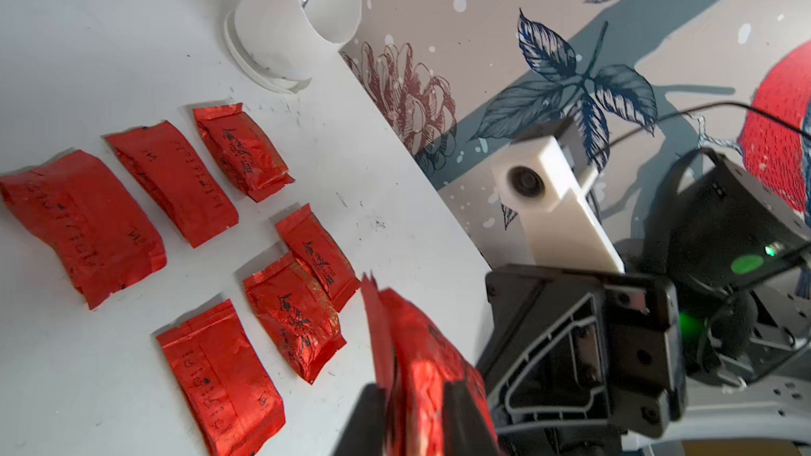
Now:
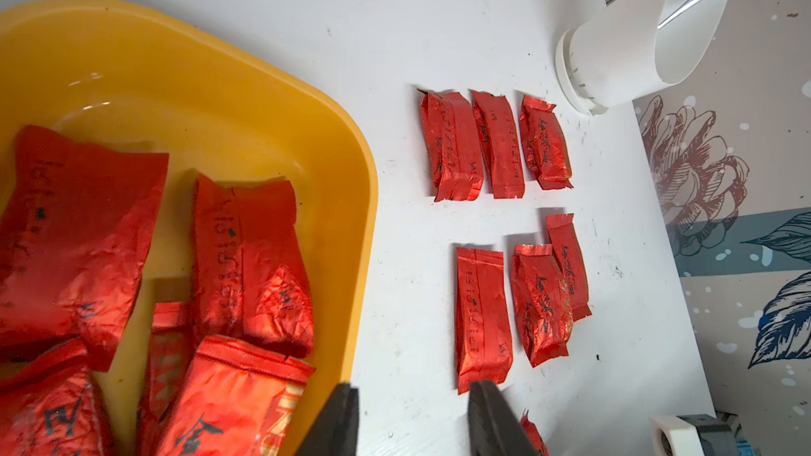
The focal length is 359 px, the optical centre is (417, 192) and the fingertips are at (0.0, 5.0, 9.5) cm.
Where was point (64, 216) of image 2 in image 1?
out of view
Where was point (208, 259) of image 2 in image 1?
out of view
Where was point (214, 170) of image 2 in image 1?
out of view
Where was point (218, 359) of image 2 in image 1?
out of view
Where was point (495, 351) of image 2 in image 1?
[254, 409]
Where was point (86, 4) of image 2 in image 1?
out of view
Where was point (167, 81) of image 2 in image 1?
out of view
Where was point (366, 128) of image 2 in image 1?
out of view
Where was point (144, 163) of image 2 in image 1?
out of view
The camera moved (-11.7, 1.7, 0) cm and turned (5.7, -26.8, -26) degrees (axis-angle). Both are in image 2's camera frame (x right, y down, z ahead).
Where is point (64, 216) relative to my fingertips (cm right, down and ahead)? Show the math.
In image 1: out of view, so can't triangulate
Estimated depth ≈ 15.0 cm
Right of the camera = (x - centre x) · depth / focal length = (64 - 417) · 15.0 / 359 = -14.7 cm
Down from the camera = (y - centre y) · depth / focal length = (216 - 192) · 15.0 / 359 = 1.0 cm
From the fingertips = (right, down, depth) - fingertips = (-14.7, 1.0, 15.0) - (0.0, 5.0, 9.5) = (-14.7, -4.0, 5.5) cm
Would the fingertips close on that exact spot? no
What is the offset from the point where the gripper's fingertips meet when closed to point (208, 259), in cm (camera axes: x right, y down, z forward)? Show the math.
In image 1: out of view, so can't triangulate
Estimated depth ≈ 17.2 cm
Right of the camera ≈ -10.0 cm
Down from the camera ≈ 3.0 cm
From the fingertips = (right, down, depth) - fingertips = (-10.0, 3.0, 17.2) - (0.0, 5.0, 9.5) = (-10.0, -2.0, 7.7) cm
Would the fingertips close on that exact spot? no
